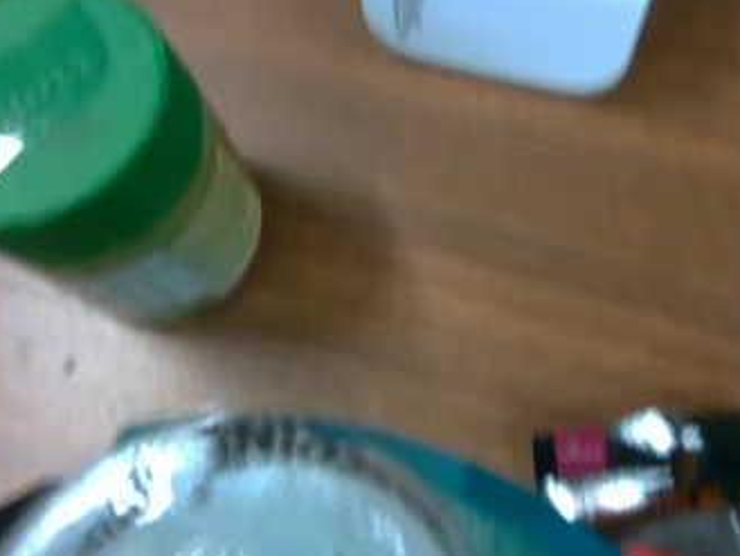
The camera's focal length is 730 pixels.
Query: the jar at pixel x=59, y=145 less than 19 centimetres from the end effector fingertips
Result: Yes.
